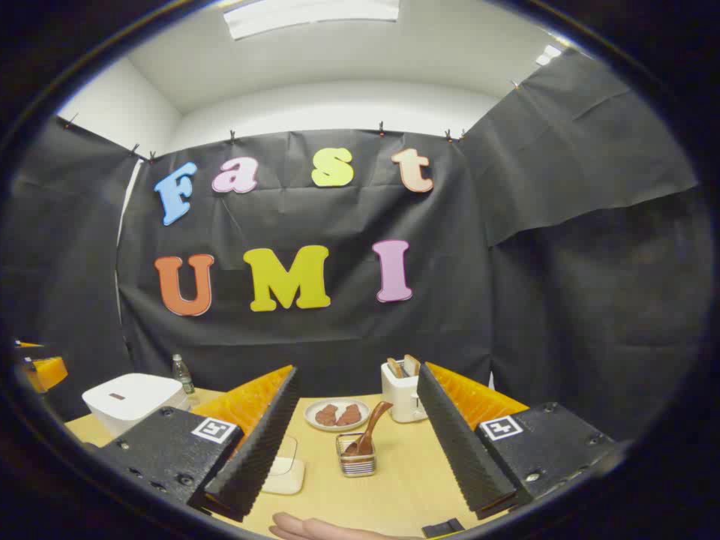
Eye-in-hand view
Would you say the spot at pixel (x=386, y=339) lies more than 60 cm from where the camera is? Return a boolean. True
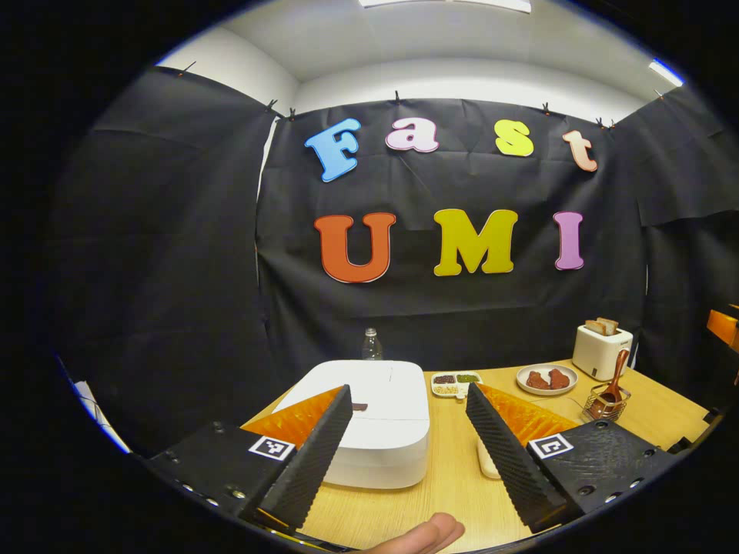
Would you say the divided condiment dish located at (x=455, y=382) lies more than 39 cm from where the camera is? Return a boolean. True
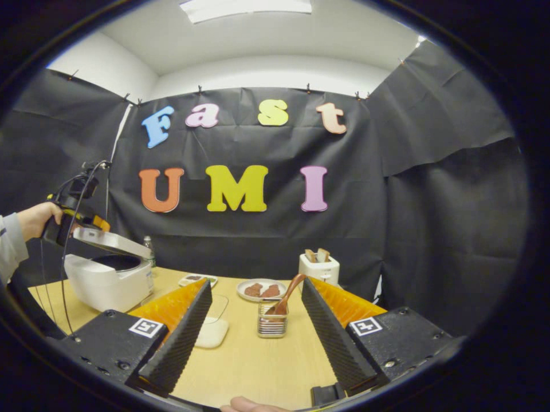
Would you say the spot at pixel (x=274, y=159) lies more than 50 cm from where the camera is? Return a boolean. True
